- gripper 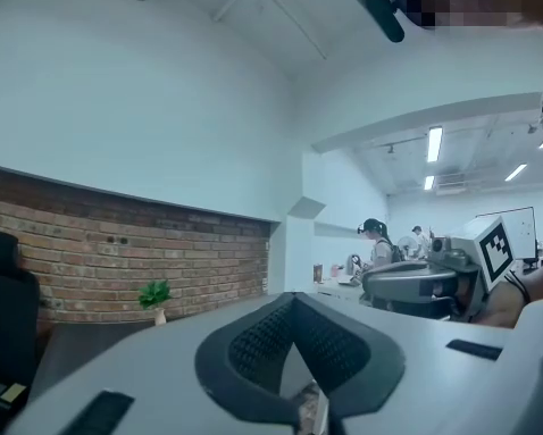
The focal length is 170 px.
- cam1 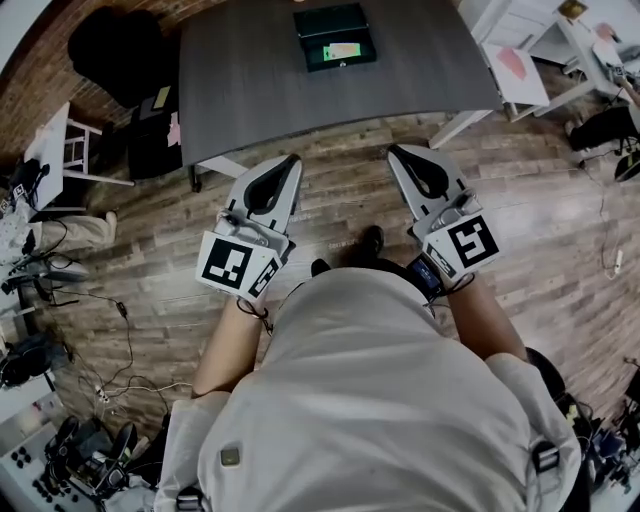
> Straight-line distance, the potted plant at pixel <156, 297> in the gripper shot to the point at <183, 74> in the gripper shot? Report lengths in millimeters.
1287 mm
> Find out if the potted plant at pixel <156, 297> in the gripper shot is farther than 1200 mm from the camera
nope
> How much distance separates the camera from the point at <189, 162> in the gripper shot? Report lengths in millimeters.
917 mm
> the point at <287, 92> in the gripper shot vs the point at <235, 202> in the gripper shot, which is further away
the point at <287, 92> in the gripper shot
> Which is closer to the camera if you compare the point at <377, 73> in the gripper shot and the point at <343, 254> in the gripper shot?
the point at <377, 73> in the gripper shot
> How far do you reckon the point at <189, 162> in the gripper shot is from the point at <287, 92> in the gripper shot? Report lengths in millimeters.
1454 mm
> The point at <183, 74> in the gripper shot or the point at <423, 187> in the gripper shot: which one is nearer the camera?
the point at <183, 74> in the gripper shot
